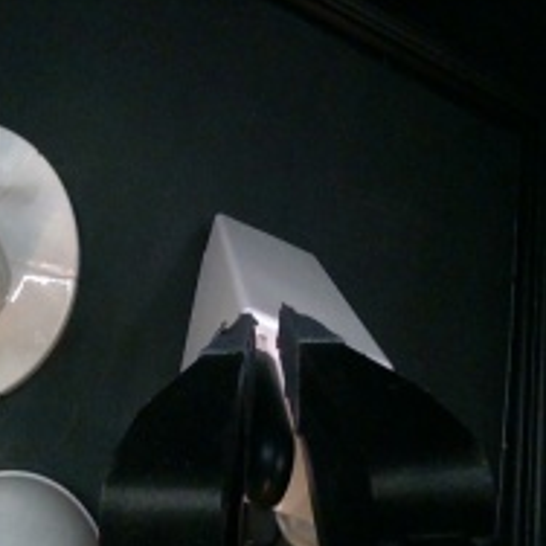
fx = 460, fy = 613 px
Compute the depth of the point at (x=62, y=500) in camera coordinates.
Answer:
244 mm.
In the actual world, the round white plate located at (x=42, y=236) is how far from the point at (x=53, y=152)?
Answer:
50 mm.
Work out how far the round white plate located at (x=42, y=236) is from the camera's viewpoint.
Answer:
278 mm.
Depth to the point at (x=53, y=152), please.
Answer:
301 mm.
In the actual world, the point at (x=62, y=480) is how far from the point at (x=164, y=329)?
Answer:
93 mm.
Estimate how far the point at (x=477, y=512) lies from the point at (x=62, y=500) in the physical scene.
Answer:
237 mm.
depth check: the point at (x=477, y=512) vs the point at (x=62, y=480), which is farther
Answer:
The point at (x=62, y=480).
